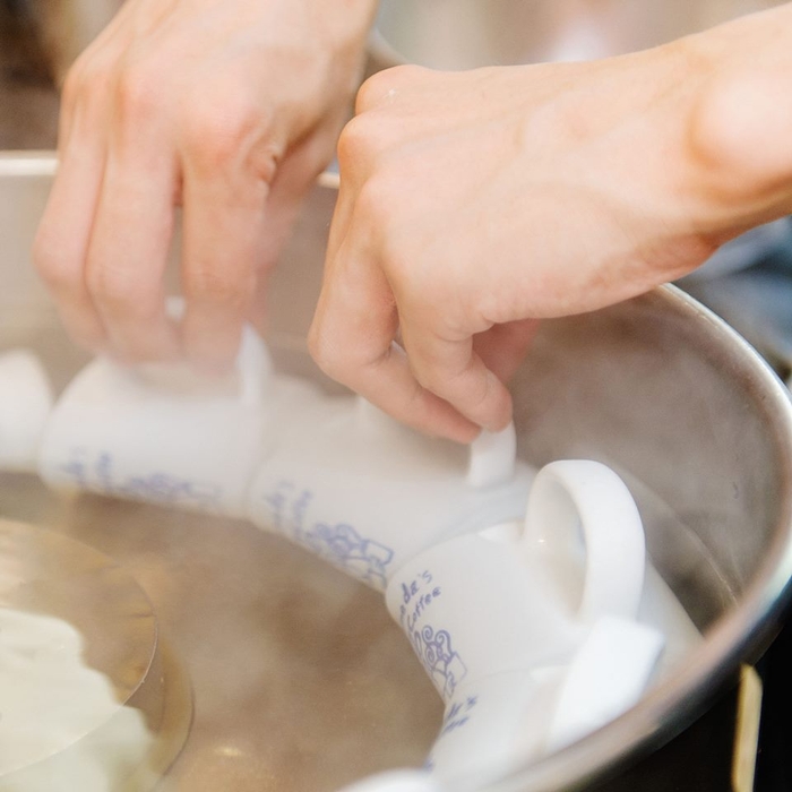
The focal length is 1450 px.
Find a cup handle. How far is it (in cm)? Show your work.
Pixel: (592, 527)
Edges: (553, 462), (630, 618)
Span in pixels = sqrt((630 - 553)**2 + (618 - 462)**2) = 174 px
True span ~ 4.2 cm
Distance = focal length * true span / span in pixels = 1450 * 4.2 / 174 = 35.0 cm
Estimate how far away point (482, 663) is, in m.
0.361
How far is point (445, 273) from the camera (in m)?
0.351
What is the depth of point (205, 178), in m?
0.429
